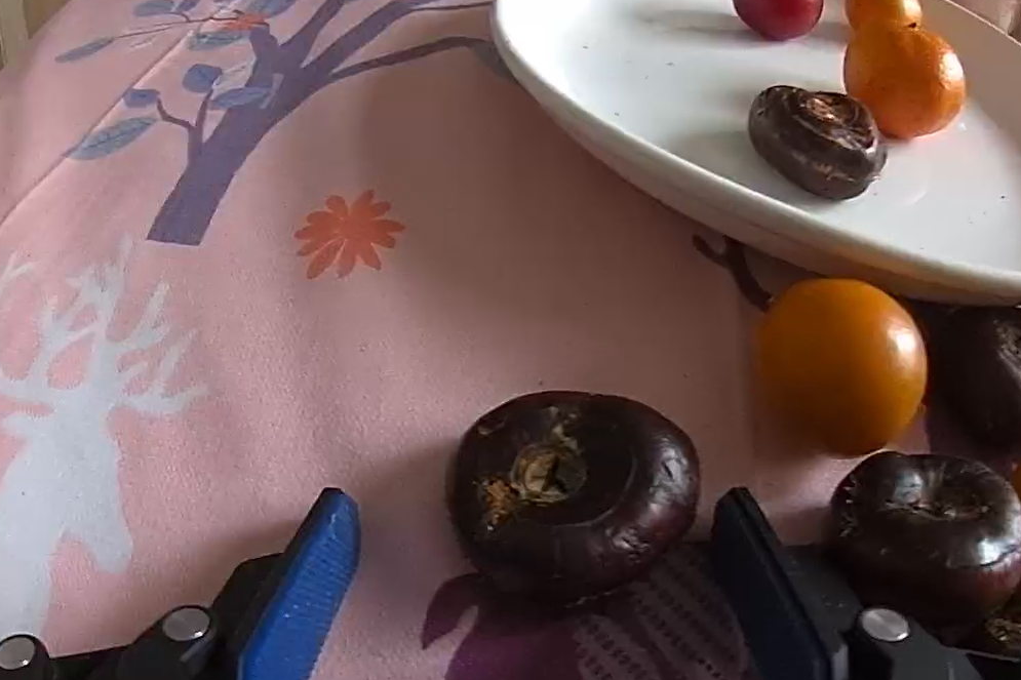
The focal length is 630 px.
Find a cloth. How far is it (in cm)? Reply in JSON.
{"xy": [236, 247], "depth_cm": 17.1}
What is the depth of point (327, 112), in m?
0.213
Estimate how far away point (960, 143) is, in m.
0.200
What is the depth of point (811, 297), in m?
0.119
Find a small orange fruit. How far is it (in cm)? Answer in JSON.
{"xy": [903, 76], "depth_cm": 17.2}
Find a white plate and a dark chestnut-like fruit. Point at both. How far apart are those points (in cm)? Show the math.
White plate: at (624, 34), depth ≈ 23.4 cm
Dark chestnut-like fruit: at (573, 492), depth ≈ 10.3 cm
Difference across the image ≈ 15.3 cm
Depth difference = 23.4 - 10.3 = 13.1 cm
Distance = √(difference across the image² + depth difference²) = √(15.3² + 13.1²) = 20.1 cm
